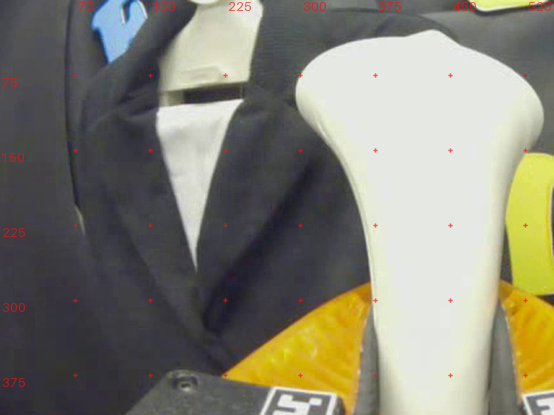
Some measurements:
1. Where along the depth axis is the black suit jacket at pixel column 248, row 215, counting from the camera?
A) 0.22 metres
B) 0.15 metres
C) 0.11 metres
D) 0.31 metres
D
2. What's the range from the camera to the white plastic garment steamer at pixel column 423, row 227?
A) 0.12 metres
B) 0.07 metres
A
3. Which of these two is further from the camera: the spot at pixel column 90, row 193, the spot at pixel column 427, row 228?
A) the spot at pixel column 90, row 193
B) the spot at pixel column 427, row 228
A
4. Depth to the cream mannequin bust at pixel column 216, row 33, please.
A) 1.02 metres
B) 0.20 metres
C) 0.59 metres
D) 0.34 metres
D
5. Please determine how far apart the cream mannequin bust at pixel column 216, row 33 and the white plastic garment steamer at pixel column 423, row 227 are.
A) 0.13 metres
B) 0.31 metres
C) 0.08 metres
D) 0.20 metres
B
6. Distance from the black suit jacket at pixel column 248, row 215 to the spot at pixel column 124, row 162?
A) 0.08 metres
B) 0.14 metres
B
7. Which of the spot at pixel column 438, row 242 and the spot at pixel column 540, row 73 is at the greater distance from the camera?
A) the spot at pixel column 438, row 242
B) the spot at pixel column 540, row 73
B
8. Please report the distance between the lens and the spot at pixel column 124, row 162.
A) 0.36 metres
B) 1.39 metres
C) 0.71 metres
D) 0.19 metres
A
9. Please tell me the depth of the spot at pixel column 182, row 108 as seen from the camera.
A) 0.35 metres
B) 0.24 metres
A
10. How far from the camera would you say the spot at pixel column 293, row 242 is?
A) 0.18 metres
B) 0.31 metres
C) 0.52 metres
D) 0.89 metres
B
